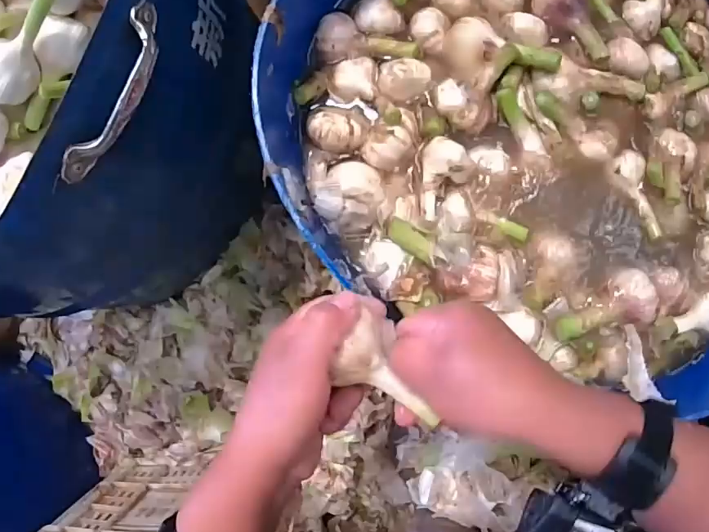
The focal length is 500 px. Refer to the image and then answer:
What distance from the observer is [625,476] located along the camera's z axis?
0.701 ft

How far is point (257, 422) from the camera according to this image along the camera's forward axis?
246mm

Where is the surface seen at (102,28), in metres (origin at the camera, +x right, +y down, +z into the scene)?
(-0.162, -0.161, 0.274)

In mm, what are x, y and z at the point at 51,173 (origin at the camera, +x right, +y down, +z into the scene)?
(-201, -66, 288)

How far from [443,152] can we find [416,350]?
237mm

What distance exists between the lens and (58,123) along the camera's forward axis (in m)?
0.270

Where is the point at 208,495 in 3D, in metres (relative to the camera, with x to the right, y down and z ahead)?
(-0.078, 0.121, 0.240)

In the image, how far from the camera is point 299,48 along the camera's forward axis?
457 mm

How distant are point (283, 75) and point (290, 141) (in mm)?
64

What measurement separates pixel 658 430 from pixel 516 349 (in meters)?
0.090

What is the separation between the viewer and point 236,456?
0.797 ft

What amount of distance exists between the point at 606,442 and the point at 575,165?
1.054ft

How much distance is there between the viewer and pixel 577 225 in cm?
46.1

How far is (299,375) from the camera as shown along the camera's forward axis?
247 mm

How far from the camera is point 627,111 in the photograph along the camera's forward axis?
46.0 cm

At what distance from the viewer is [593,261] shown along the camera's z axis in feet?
1.506
